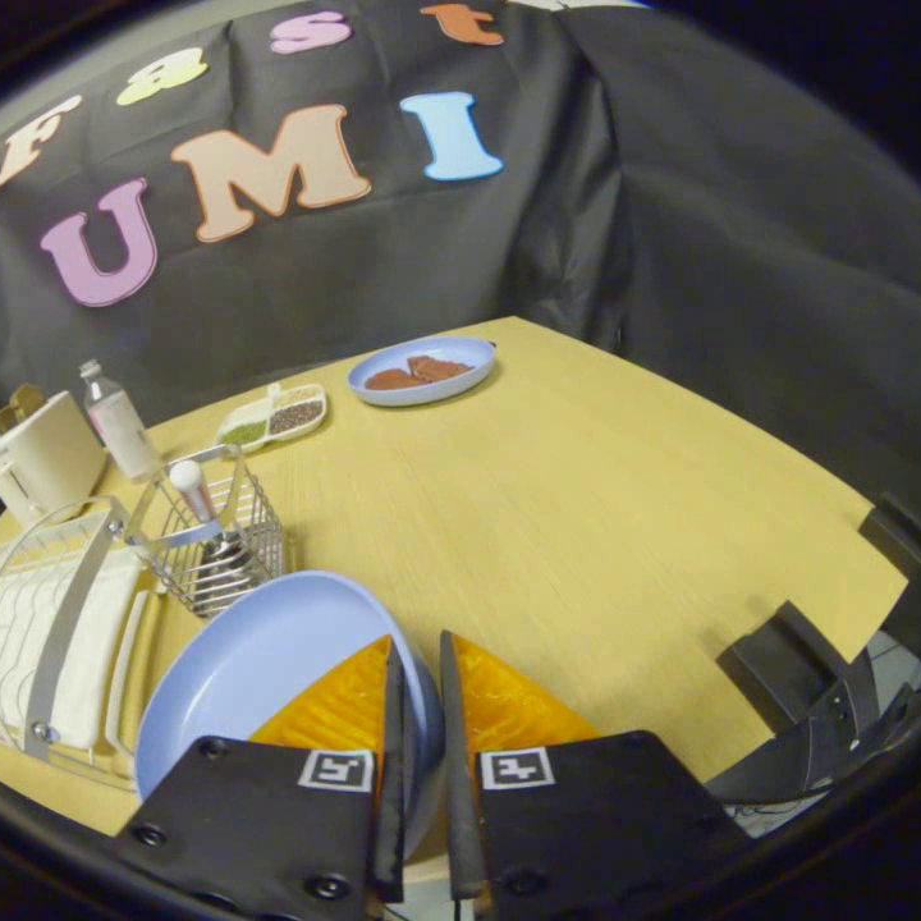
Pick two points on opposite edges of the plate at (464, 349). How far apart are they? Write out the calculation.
Physical size ≈ 20.3 cm
Opposite edges: (352, 389), (493, 353)
Size in pixels = √((493 - 352)² + (389 - 353)²) = 146 px
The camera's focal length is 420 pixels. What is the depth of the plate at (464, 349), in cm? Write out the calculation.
Depth = focal length · physical size / size in pixels = 420 · 20.3 / 146 = 58.4 cm
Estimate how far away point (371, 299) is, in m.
0.795
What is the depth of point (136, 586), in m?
0.293
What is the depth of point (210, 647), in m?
0.207
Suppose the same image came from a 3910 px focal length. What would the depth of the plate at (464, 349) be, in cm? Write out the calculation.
Depth = focal length · physical size / size in pixels = 3910 · 20.3 / 146 = 543.7 cm
